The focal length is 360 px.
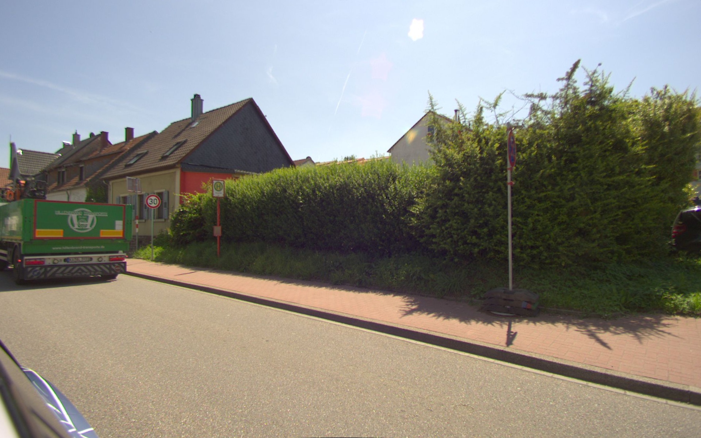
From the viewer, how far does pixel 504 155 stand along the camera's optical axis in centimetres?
687

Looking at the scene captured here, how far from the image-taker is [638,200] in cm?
696

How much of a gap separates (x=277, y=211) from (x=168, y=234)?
26.6 ft

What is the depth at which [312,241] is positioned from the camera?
419 inches

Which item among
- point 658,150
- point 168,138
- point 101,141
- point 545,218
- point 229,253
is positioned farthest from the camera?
point 101,141

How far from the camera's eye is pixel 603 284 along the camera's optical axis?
6290 millimetres

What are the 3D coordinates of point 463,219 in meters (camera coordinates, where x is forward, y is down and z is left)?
(7.07, 0.02, -2.29)

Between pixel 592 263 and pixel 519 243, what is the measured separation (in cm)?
176

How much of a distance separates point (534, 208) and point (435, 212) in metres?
1.84

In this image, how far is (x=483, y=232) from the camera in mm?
7225

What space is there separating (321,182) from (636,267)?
7266 mm

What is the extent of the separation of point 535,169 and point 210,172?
596 inches

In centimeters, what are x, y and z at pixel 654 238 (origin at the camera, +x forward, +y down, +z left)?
(758, 41, -645)

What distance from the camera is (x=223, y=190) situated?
42.1ft

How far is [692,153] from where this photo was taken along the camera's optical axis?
7.57 meters

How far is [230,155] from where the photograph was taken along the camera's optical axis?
877 inches

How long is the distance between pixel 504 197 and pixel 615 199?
1.90 m

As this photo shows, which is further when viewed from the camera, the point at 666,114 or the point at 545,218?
the point at 666,114

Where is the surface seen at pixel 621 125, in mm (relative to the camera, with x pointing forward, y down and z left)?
(6997, -1718, -5308)

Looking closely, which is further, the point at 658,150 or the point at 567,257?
the point at 658,150

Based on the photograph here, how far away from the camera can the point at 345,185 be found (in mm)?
9647

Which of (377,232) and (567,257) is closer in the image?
(567,257)

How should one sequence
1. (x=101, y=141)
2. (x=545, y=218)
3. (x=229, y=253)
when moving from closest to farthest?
(x=545, y=218)
(x=229, y=253)
(x=101, y=141)
